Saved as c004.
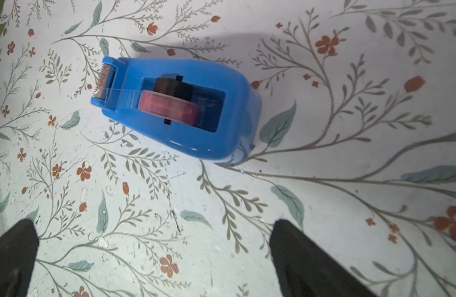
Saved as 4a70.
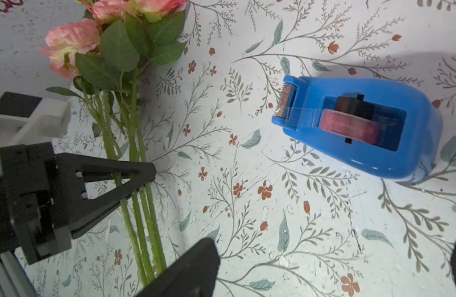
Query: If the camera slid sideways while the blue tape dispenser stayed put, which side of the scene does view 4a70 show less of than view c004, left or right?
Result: right
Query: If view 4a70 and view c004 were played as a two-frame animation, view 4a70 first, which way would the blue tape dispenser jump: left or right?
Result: left
